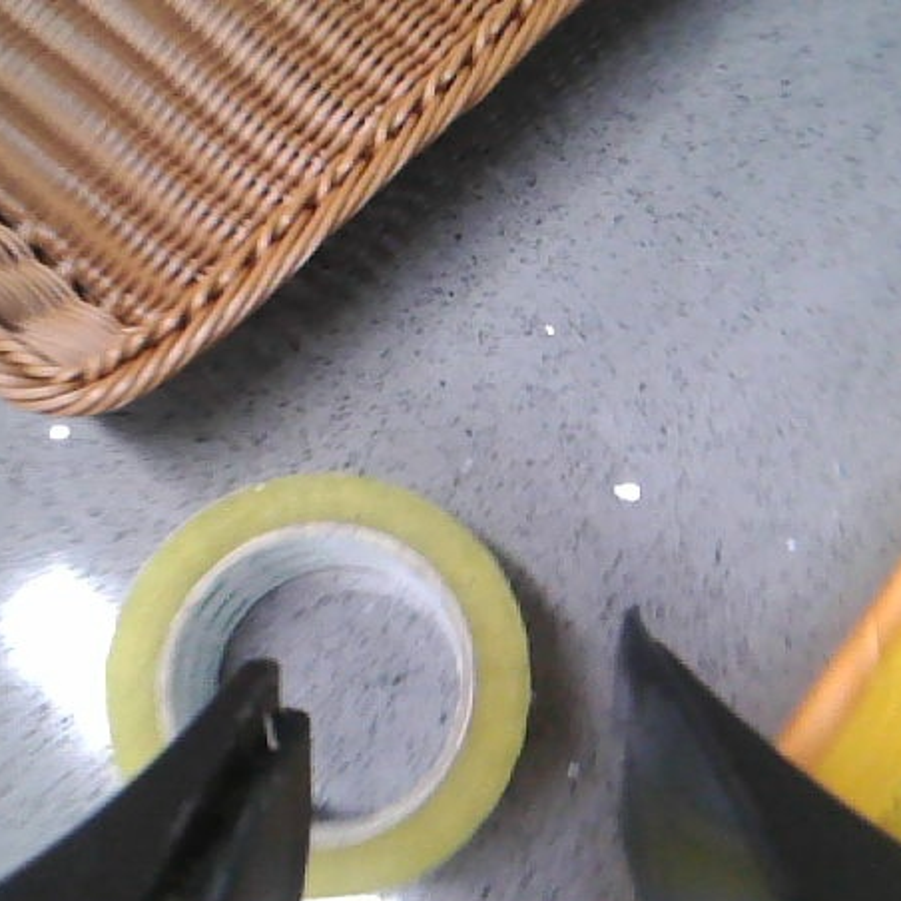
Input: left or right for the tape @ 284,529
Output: left
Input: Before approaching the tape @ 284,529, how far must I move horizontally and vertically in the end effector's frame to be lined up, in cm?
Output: 4.5 to the left, 4.1 down
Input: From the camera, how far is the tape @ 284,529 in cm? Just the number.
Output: 26.5
